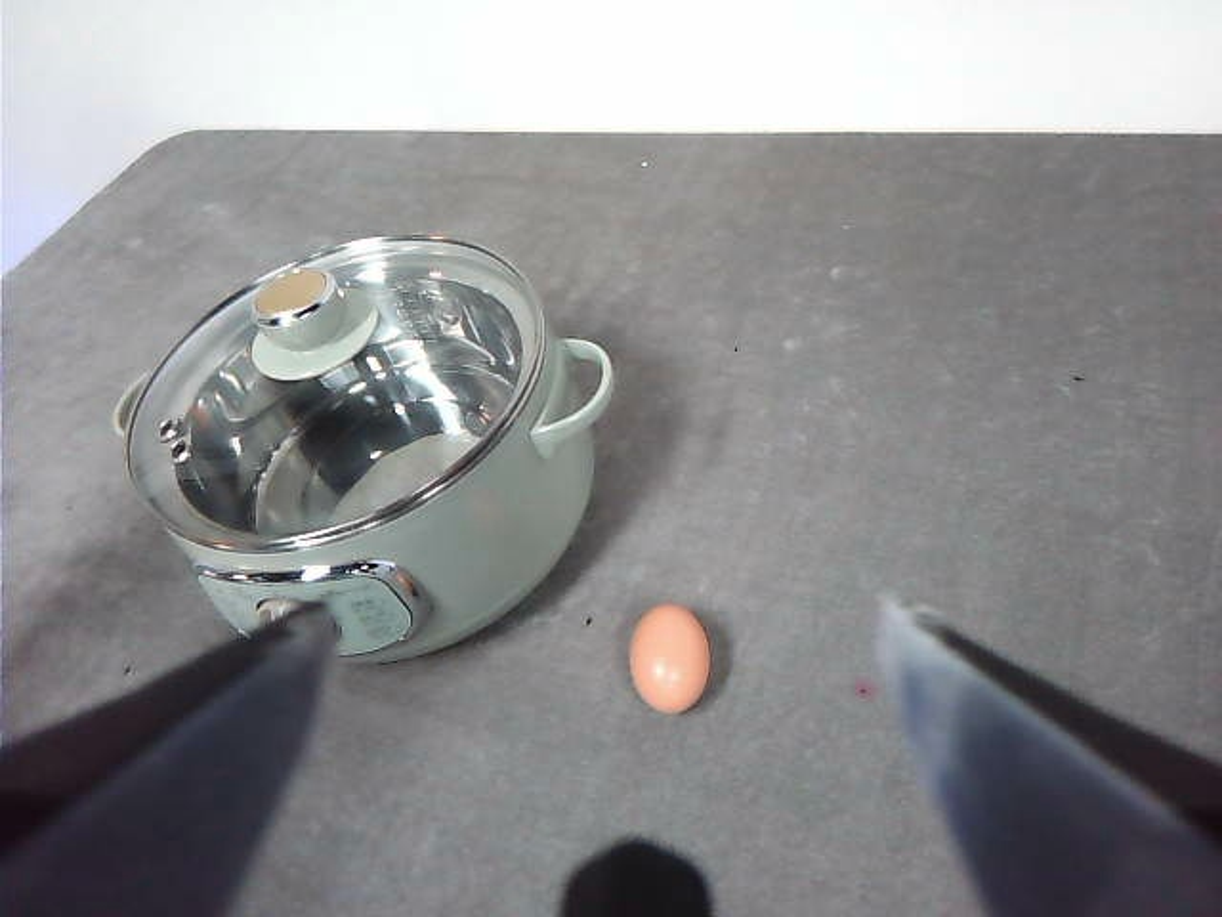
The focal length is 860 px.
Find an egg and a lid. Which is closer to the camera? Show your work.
Egg: at (669, 658), depth ≈ 44.1 cm
Lid: at (312, 440), depth ≈ 55.9 cm
Comparison: 44.1 < 55.9
Closer to the camera: egg
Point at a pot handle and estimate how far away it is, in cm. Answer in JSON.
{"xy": [548, 434], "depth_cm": 44.7}
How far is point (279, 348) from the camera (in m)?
0.444
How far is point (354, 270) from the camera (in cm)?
51.6
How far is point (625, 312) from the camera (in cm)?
66.6
